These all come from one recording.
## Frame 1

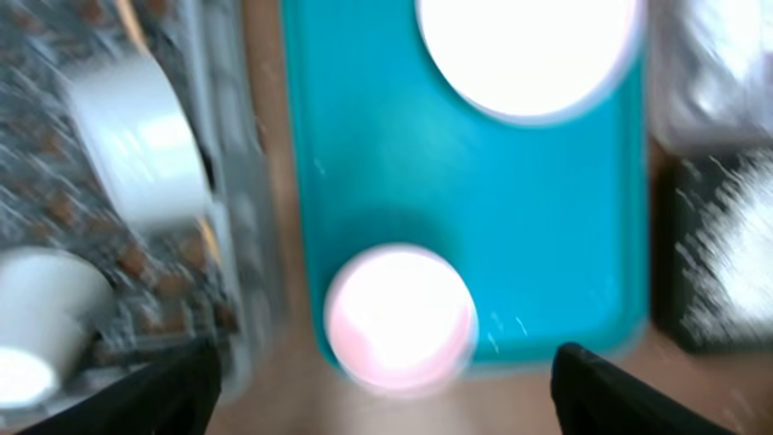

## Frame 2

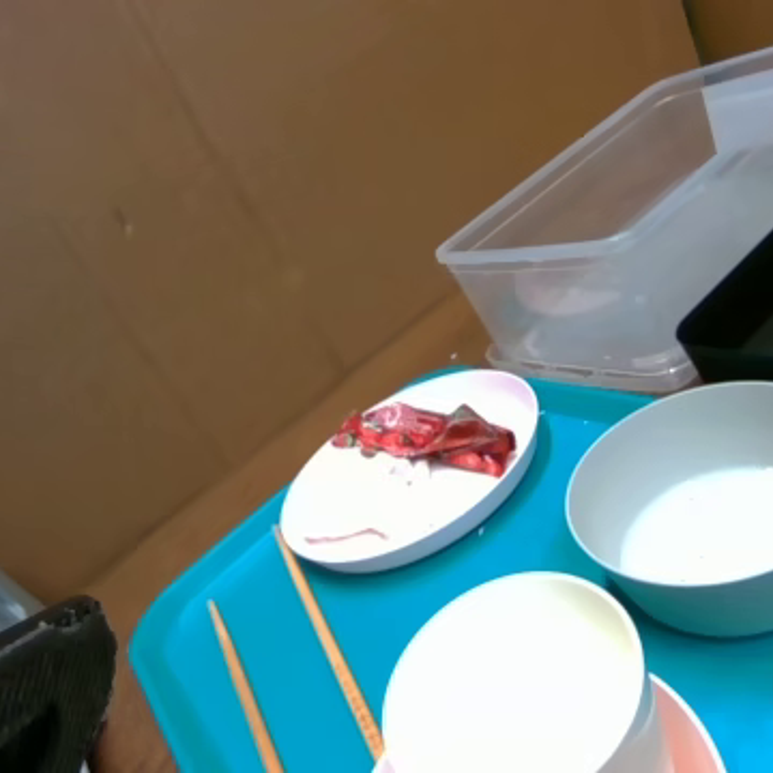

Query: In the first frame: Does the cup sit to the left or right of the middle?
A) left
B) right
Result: A) left
